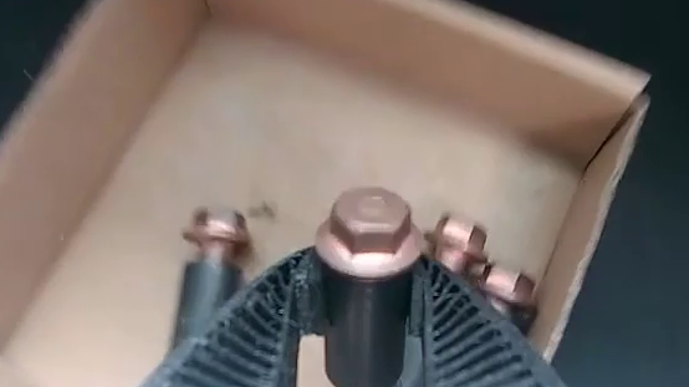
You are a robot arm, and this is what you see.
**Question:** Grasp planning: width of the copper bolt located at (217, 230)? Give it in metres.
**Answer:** Roughly 0.020 m.

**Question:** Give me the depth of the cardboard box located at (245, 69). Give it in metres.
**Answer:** Maybe 0.208 m.

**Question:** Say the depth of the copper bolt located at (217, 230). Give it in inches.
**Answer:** That's 6.8 in.

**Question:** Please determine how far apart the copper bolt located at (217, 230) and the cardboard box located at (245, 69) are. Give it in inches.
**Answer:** About 2.6 in, straight-line.

